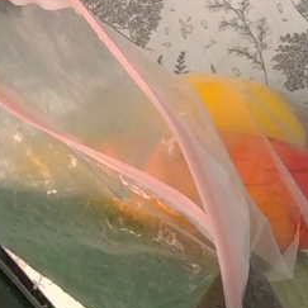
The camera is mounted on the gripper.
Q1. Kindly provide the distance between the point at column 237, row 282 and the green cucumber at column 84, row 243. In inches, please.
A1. approx 4 inches

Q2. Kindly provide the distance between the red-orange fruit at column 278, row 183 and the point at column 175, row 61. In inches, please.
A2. approx 10 inches

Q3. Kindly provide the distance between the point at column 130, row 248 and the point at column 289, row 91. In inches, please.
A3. approx 10 inches

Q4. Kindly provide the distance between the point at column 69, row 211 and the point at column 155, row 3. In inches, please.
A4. approx 13 inches

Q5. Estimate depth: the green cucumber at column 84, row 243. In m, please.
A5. 0.19 meters or so.

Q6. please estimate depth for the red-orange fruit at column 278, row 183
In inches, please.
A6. 9 inches from the camera.

